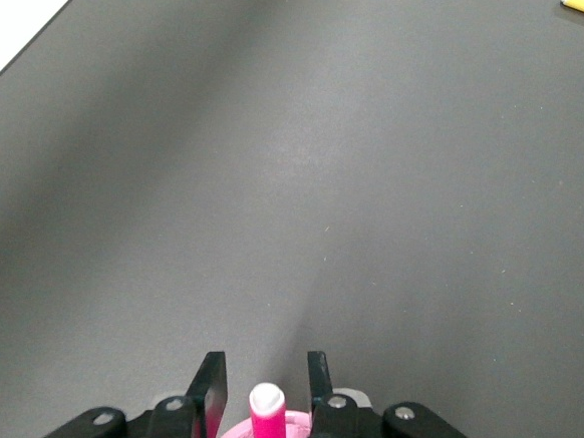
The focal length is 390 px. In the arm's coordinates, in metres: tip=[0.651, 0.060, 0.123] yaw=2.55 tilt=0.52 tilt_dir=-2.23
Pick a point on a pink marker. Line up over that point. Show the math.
Pink marker: at (267, 433)
Where the gripper would land: (266, 390)
Gap right in the picture ≈ 0.000 m
Gap up in the picture ≈ -0.017 m
Picture right, in the arm's axes = (cos(yaw), sin(yaw)) = (cos(2.55), sin(2.55)) = (-0.830, 0.558)
Picture up, in the arm's axes = (-sin(yaw), cos(yaw)) = (-0.558, -0.830)
Move = gap right * picture right + gap up * picture up = 0.000 * (-0.830, 0.558) + (-0.017) * (-0.558, -0.830) = (0.009, 0.014) m
New position = tip + move = (0.651, 0.060) + (0.009, 0.014) = (0.660, 0.074) m
Distance to move = sqrt(0.009^2 + 0.014^2) = 0.017 m
Lined up already (within 0.02 m)? 0.017 < 0.02, so yes
